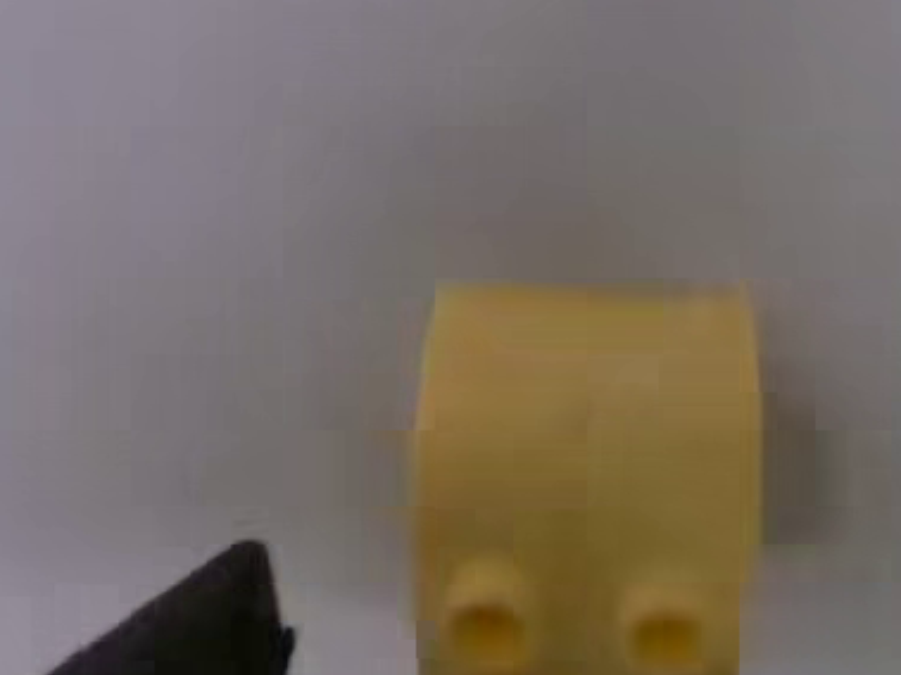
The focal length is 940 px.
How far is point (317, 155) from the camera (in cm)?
9.3
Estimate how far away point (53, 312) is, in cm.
10.1
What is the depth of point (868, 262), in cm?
9.5
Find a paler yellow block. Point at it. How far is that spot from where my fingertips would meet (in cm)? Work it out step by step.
Where the fingertips would meet: at (597, 592), depth: about 9.5 cm
Paler yellow block: at (590, 419), depth: about 8.4 cm
Forward = object depth - fingertip depth = 8.4 - 9.5 = -1.1 cm
Right of the fingertips: about -0.1 cm
Down from the fingertips: about -2.0 cm
Distance = sqrt(forward^2 + right^2 + down^2) = sqrt((-1.1)^2 + (-0.1)^2 + (-2.0)^2) = 2.3 cm
